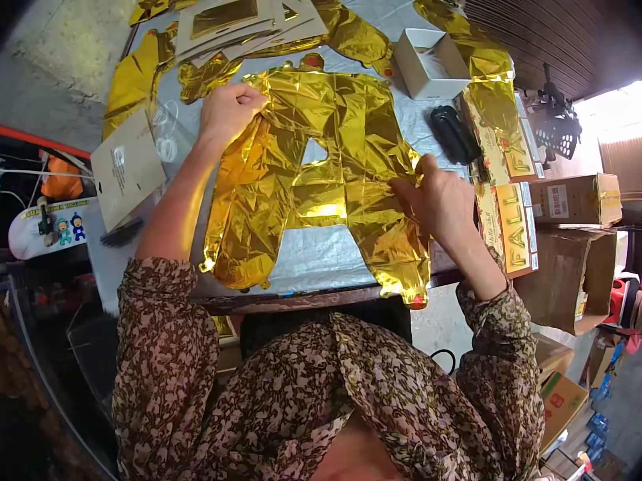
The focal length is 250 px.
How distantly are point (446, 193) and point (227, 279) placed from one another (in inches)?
13.19

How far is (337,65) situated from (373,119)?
0.422 ft

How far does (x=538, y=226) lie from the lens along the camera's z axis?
1135mm

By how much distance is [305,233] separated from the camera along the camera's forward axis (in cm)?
37.5

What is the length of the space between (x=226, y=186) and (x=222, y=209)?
0.123 ft

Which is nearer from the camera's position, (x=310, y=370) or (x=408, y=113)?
(x=310, y=370)

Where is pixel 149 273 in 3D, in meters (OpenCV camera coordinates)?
(-0.198, 0.038, 0.234)

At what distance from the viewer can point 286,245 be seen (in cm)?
37.3

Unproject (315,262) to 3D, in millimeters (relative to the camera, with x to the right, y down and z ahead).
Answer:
(-9, 33, 375)

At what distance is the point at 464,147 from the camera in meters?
0.362

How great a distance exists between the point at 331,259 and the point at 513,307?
28.9 cm

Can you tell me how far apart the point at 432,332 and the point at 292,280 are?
3.624 ft

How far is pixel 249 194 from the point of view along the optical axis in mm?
369

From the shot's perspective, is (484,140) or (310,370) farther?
(484,140)

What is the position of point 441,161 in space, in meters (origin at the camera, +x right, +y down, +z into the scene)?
(0.206, -0.136, 0.376)

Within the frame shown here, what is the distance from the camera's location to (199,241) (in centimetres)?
36.2

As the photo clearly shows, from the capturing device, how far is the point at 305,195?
0.374 m

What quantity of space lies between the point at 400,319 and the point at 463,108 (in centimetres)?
48.8

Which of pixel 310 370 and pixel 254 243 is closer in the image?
pixel 310 370

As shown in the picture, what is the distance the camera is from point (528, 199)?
371 mm

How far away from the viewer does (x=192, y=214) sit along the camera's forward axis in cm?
28.7
